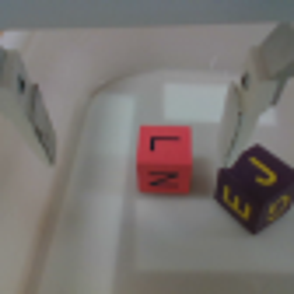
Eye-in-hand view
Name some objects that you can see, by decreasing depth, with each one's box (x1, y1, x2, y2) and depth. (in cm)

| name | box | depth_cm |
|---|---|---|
| red letter cube | [136, 126, 192, 192] | 23.8 |
| white plastic tray | [38, 70, 294, 294] | 23.6 |
| dark purple letter cube | [217, 144, 294, 234] | 21.5 |

